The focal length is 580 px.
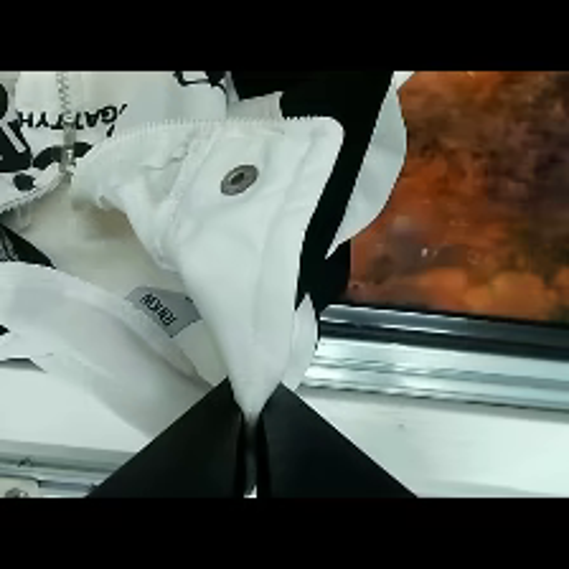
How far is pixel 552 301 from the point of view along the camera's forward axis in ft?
1.312

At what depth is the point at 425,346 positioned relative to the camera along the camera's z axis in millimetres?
412

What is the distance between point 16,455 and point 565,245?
42.5 cm

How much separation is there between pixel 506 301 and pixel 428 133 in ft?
0.420

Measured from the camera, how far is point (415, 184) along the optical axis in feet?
1.229

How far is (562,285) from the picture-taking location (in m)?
0.396

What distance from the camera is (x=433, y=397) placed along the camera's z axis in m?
0.423

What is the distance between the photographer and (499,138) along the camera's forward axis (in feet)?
1.193

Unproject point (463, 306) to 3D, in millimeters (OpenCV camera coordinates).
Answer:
(149, -6, 402)

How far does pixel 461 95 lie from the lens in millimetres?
357

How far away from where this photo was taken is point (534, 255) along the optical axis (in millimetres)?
388

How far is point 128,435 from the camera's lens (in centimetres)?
44.8

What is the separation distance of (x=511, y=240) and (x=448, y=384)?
11.0 cm

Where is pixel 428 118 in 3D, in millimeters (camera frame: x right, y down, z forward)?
(112, -122, 361)

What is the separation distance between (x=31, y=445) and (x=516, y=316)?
1.218ft

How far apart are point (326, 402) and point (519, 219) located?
0.591 ft

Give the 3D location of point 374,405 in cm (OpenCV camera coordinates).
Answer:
(9.3, 6.6, 42.6)

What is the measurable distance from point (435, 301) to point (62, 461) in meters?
0.305
